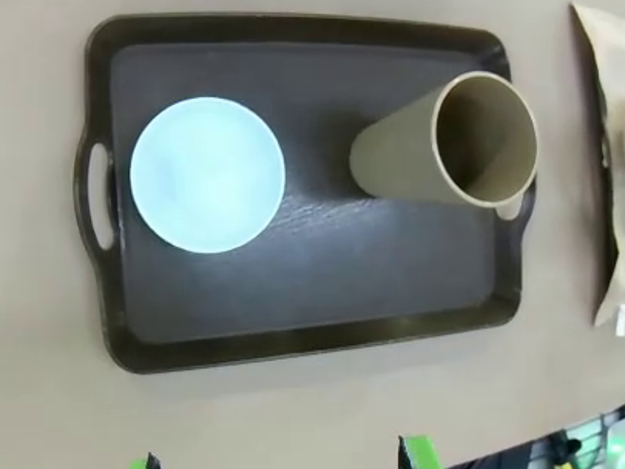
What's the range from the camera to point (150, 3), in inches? I'd estimate 17.2 in.
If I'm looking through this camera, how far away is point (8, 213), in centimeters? Roughly 40.7 cm from the viewpoint.
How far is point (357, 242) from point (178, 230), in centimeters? It comes to 16.7 cm.
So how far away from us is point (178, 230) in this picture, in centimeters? It's roughly 40.5 cm from the lens.
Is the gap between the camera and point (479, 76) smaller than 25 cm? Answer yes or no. No
